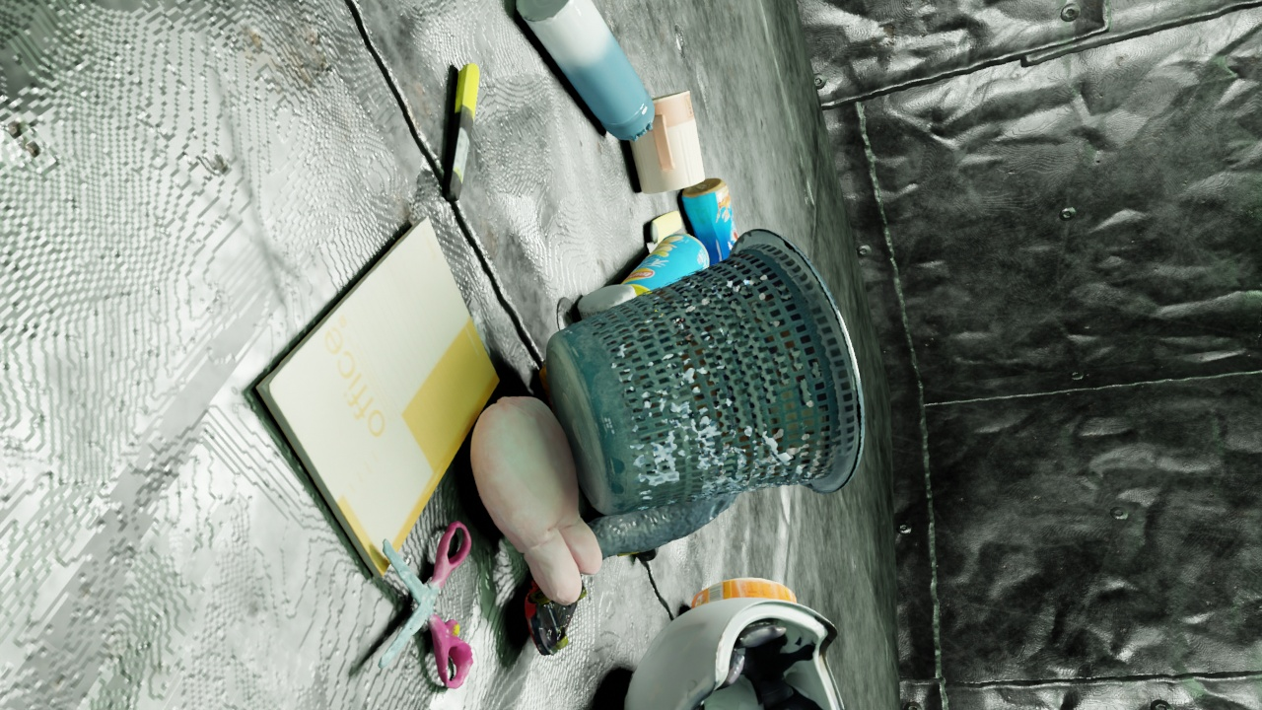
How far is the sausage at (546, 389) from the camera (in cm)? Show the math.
Edges: (540, 368), (589, 518)
Real size ≈ 14.2 cm
Apparent size = sqrt((589 - 540)^2 + (518 - 368)^2) = 158 px
Focal length ≈ 900 px
Distance from the camera = focal length * real size / apparent size = 900 * 14.2 / 158 = 80.9 cm
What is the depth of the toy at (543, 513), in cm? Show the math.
Edges: (501, 397), (564, 605)
Real size ≈ 16.4 cm
Apparent size = sqrt((564 - 501)^2 + (605 - 397)^2) = 217 px
Distance from the camera = focal length * real size / apparent size = 900 * 16.4 / 217 = 68.0 cm
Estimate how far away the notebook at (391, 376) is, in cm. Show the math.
Edges: (427, 220), (378, 575)
Real size ≈ 23.4 cm
Apparent size = sqrt((427 - 378)^2 + (575 - 220)^2) = 358 px
Distance from the camera = focal length * real size / apparent size = 900 * 23.4 / 358 = 58.8 cm
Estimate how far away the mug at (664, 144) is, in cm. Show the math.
Edges: (655, 98), (674, 191)
Real size ≈ 11.1 cm
Apparent size = sqrt((674 - 655)^2 + (191 - 98)^2) = 95 px
Distance from the camera = focal length * real size / apparent size = 900 * 11.1 / 95 = 105.2 cm
